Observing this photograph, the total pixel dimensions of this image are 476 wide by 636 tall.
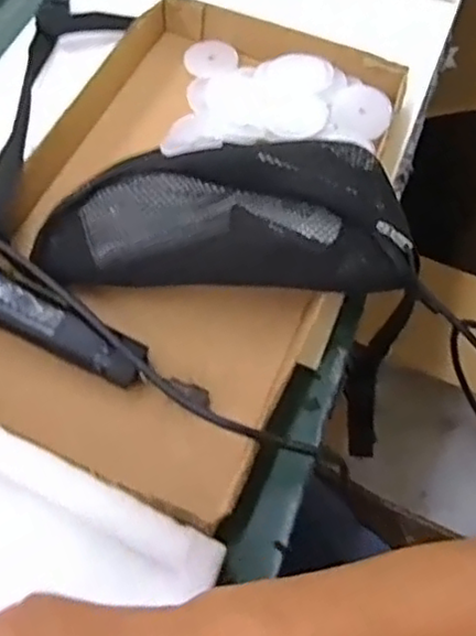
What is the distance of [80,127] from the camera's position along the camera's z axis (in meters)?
0.579

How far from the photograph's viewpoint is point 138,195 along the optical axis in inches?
21.20

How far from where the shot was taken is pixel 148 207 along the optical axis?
20.69 inches

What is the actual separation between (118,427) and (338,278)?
0.187m

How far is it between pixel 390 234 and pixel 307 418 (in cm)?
14.0

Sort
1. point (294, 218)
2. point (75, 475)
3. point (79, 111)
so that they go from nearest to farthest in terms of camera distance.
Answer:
point (75, 475), point (294, 218), point (79, 111)

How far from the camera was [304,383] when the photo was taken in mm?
516

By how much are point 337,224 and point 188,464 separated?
19.4 centimetres

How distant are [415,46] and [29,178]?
0.392m

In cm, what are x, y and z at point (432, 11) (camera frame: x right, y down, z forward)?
(19.7, -30.9, 67.8)

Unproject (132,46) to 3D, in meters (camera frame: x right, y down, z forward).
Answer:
(-0.097, -0.250, 0.621)

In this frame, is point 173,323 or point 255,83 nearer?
point 173,323

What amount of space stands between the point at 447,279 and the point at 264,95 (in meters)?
0.527

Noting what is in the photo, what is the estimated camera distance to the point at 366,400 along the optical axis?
667 mm

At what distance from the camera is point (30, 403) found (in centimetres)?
50.0

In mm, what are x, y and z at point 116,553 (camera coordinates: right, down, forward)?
(-73, 139, 440)

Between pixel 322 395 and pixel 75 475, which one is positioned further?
pixel 322 395

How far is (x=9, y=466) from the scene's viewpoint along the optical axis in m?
0.456

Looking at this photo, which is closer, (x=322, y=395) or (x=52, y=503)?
(x=52, y=503)

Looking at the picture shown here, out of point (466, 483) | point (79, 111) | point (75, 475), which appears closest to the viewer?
point (75, 475)

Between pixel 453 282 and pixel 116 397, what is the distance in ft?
2.184

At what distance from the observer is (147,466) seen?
48.9 cm

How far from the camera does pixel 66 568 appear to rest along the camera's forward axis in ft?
1.452
